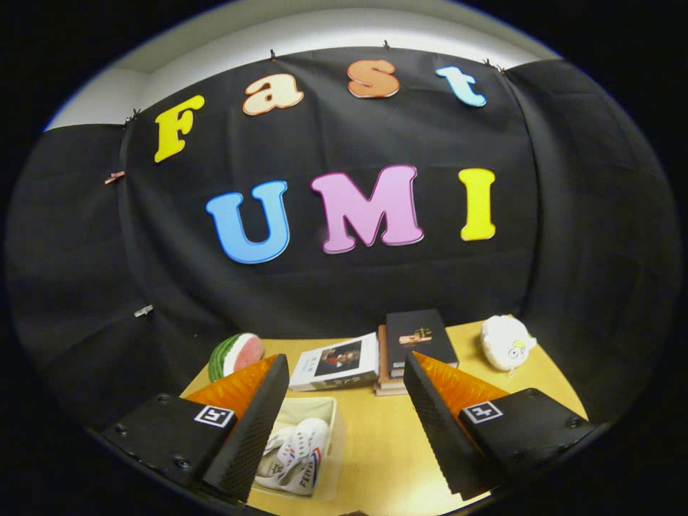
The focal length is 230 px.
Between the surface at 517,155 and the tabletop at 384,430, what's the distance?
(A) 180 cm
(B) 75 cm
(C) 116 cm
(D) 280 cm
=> C
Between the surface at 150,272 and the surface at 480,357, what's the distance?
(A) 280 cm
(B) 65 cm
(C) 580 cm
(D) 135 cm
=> D
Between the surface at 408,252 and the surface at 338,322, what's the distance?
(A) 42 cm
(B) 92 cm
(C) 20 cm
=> A
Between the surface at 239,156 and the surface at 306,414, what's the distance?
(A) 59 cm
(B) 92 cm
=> B
